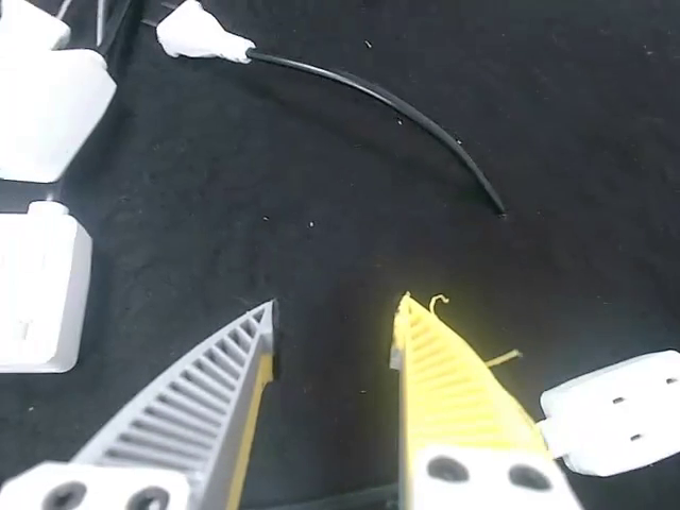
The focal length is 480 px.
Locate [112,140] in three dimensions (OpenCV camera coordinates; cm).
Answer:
(-8.8, -4.4, 19.7)

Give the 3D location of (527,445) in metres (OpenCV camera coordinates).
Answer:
(0.034, 0.034, 0.083)

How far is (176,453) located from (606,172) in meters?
0.22

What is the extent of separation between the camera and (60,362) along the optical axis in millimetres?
149

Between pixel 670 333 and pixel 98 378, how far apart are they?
214mm

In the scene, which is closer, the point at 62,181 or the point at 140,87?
the point at 62,181

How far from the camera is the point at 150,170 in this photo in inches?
7.61

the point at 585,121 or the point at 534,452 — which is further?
the point at 585,121

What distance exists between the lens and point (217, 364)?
0.339 ft

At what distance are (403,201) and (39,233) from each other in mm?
133

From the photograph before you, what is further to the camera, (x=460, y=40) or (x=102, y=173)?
(x=460, y=40)

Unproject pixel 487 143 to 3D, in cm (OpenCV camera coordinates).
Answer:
(7.2, -4.7, 21.8)

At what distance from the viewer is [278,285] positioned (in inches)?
7.12

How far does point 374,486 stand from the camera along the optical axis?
0.16 metres

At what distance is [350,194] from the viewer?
200 mm

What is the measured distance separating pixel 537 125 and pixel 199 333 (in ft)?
0.58

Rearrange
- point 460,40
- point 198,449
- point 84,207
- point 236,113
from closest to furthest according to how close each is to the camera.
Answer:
point 198,449, point 84,207, point 236,113, point 460,40

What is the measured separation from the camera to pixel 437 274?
0.19 meters

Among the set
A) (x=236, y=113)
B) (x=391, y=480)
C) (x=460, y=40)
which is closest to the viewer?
(x=391, y=480)

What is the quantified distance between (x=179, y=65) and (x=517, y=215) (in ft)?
0.53

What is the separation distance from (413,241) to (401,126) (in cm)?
5.6

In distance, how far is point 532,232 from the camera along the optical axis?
0.664 feet

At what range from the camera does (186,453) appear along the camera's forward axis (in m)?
0.08
